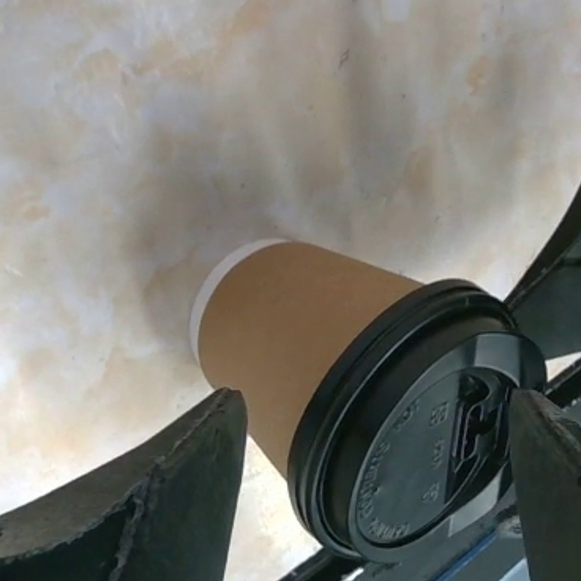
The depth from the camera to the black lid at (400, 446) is 18.0 centimeters.
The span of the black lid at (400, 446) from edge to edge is 8.1 centimeters.
